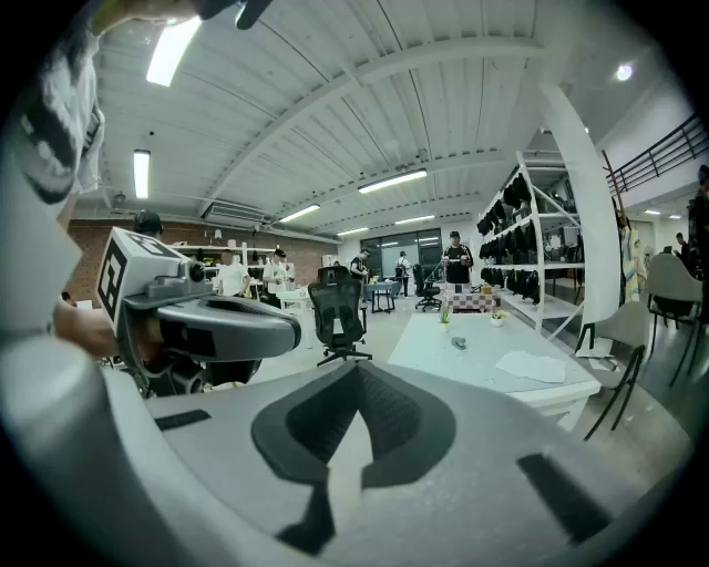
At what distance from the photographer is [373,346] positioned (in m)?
2.308

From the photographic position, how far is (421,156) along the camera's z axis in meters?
2.398

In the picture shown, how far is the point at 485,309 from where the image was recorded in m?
1.944

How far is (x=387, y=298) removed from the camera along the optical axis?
4142 millimetres

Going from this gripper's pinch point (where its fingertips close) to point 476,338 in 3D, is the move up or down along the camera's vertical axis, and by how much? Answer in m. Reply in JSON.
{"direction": "down", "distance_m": 0.215}

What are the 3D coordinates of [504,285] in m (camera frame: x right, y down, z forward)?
(1.978, 0.102, 1.796)

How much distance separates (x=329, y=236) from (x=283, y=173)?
113.34 inches

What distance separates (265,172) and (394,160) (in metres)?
2.282

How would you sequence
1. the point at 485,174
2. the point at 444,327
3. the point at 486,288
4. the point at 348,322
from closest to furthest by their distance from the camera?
the point at 444,327
the point at 348,322
the point at 486,288
the point at 485,174

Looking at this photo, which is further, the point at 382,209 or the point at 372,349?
the point at 382,209

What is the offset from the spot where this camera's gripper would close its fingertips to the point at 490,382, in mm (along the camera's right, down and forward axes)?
(372, 234, 231)

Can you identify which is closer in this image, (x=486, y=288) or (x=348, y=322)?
(x=348, y=322)

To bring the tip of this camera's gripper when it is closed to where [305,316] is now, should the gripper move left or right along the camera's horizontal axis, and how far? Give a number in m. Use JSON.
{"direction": "left", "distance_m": 0.805}

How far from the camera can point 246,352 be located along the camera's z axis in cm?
9.4

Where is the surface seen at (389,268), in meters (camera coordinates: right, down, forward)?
(1.051, -0.287, 5.231)

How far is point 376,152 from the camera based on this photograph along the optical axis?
7.628 feet

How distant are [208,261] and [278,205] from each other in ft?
6.882

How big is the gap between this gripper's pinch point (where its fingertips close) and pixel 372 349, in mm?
2321

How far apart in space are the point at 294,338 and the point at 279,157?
3.048 m

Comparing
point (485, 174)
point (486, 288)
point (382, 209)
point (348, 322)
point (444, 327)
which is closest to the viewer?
point (444, 327)

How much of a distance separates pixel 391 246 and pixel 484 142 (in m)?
3.680

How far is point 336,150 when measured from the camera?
7.234 ft

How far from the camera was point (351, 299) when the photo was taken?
1.668 meters

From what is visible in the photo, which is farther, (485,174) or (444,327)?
(485,174)

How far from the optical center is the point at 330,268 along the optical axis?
61.49 inches

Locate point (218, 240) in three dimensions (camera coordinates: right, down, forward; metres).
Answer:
(-3.093, -0.826, 3.091)

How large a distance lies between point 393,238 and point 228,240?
4.547 meters
